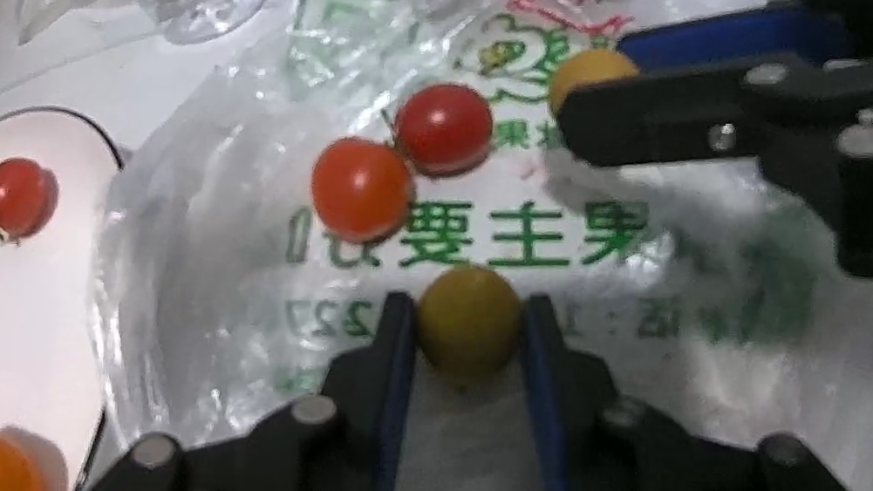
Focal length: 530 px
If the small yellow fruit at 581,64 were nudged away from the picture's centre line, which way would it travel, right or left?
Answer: Right.
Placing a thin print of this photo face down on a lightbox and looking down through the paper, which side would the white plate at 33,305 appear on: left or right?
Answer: Right.
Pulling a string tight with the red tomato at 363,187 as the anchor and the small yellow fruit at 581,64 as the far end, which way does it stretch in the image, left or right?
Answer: Right.
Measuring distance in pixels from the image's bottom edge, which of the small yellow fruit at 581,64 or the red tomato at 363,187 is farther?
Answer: The small yellow fruit.
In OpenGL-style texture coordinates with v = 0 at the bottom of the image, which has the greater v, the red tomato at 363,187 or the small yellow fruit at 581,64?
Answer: The small yellow fruit.
